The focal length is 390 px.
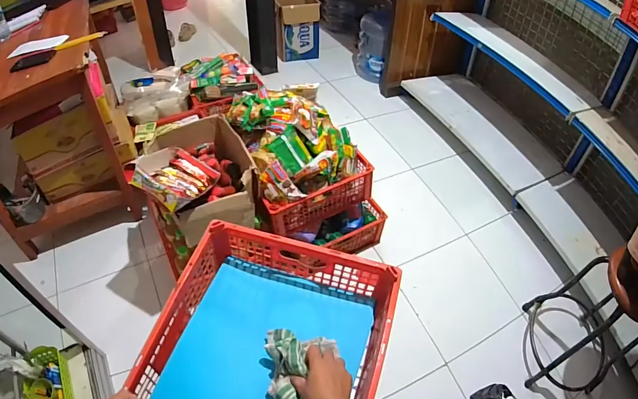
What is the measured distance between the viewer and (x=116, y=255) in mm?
1366

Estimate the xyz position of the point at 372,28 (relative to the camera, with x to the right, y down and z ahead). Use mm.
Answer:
(309, -914, 1937)

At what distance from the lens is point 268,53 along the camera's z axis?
212.6 cm

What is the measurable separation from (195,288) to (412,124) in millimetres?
1619

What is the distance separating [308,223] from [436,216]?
608 millimetres

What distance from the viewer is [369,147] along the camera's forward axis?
6.105 feet

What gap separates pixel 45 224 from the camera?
127.7cm

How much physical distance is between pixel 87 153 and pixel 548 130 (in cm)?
208.8

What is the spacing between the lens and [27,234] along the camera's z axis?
124.8 centimetres

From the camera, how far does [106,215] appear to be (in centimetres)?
145.4

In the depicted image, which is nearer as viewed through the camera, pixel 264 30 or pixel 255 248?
pixel 255 248

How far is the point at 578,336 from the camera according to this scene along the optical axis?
3.820 ft

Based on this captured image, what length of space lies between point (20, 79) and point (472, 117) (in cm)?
192.5

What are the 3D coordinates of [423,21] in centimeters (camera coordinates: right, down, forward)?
(58.5, -95.0, 188.4)

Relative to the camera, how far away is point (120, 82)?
203.6 cm

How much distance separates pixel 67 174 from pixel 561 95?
6.452 ft

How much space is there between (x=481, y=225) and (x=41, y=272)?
1844mm

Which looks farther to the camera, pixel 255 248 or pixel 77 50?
pixel 77 50

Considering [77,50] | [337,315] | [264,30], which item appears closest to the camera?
[337,315]

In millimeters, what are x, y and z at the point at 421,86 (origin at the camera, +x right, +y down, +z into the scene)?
(563, -610, 2000)

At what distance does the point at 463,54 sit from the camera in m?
2.00

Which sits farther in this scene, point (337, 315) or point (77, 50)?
point (77, 50)

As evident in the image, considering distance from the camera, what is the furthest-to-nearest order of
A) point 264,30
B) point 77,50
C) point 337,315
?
1. point 264,30
2. point 77,50
3. point 337,315
